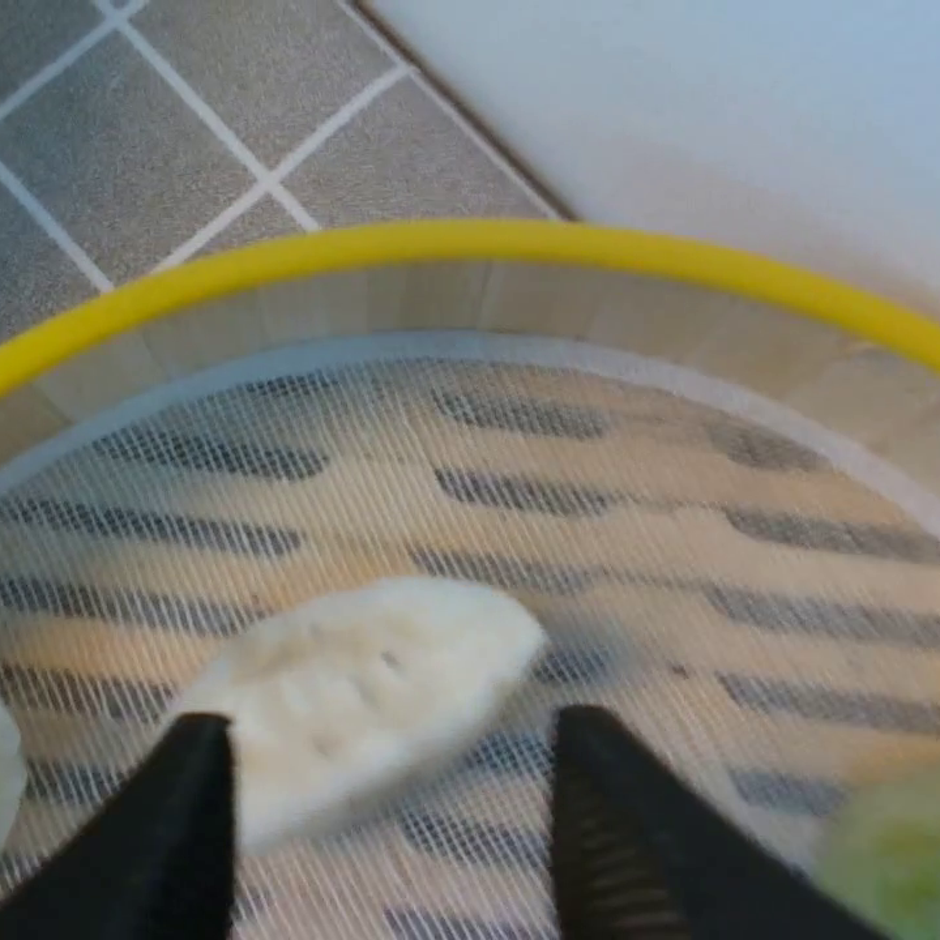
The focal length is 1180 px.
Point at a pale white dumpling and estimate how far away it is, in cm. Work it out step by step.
Location: (362, 683)
Endpoints: (319, 597), (413, 777)
Size in pixels = sqrt((413 - 319)^2 + (777 - 597)^2) = 203 px
Real size ≈ 3.2 cm
Depth = focal length * real size / size in pixels = 1180 * 3.2 / 203 = 18.6 cm
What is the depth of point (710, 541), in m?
0.19
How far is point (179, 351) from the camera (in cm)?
18.5
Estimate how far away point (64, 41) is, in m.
0.23
